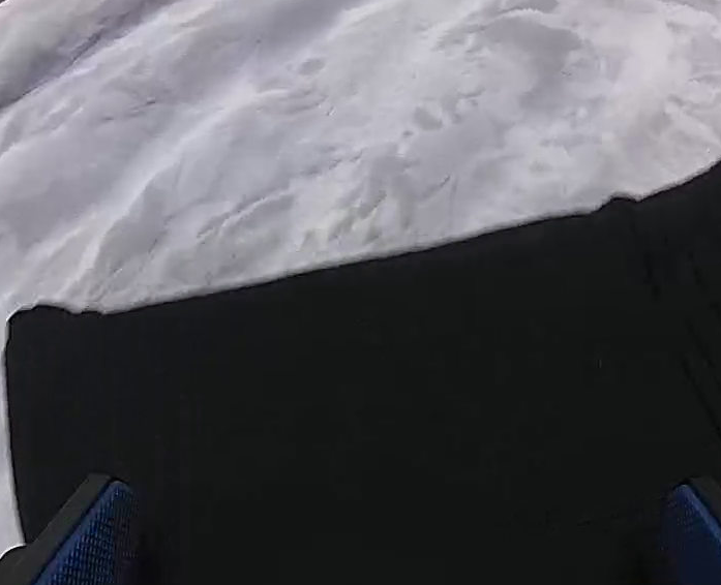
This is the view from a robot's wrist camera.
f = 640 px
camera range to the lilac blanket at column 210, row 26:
0.301 meters
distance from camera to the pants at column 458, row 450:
0.142 meters
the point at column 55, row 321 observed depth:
0.178 meters
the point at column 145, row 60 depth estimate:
0.290 meters
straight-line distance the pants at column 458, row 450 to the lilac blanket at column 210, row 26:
0.254 meters
